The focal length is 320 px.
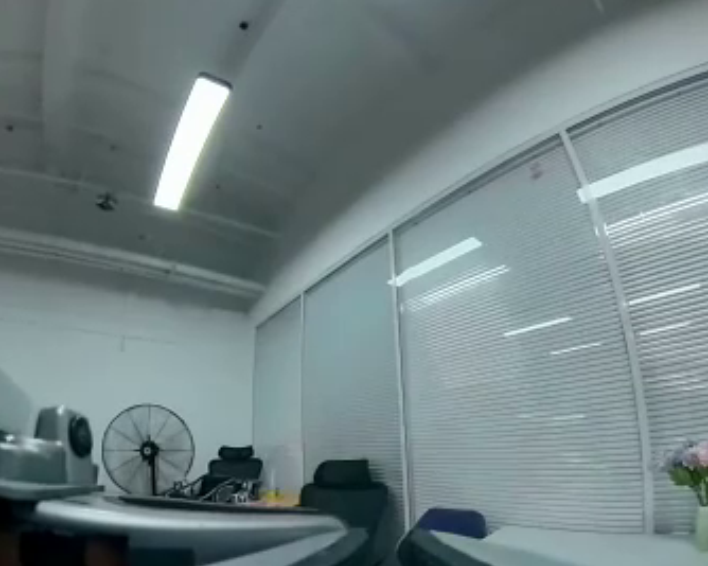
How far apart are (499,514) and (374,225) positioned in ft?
6.059

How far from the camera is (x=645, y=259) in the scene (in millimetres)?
878

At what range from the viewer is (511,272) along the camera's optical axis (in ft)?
4.271

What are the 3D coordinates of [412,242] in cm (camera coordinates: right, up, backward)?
(33.3, 23.9, -187.6)

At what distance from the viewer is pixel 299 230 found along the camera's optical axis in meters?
3.233

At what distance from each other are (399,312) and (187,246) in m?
2.870

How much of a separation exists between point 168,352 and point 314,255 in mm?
1901

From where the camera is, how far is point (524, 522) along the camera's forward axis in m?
0.865

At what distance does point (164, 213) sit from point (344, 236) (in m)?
2.286

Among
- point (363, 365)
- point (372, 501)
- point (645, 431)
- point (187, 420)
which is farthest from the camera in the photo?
point (187, 420)

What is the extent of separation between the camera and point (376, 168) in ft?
7.940

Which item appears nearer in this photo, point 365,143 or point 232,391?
point 365,143

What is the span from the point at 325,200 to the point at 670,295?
8.581ft

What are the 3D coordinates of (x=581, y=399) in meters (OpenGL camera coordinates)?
(0.801, -0.370, -0.898)

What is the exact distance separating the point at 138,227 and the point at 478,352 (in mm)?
3711

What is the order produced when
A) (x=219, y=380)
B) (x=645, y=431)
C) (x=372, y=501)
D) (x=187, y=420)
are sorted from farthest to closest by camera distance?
(x=219, y=380)
(x=187, y=420)
(x=372, y=501)
(x=645, y=431)

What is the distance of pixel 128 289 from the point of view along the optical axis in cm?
325.1

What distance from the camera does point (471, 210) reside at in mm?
1591

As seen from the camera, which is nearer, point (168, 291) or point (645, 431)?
point (645, 431)

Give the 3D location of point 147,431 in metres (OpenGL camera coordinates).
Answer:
(-1.846, -1.172, -2.350)

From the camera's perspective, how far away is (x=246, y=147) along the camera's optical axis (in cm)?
305.6

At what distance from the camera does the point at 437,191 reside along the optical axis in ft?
5.898

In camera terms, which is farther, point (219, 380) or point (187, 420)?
point (219, 380)
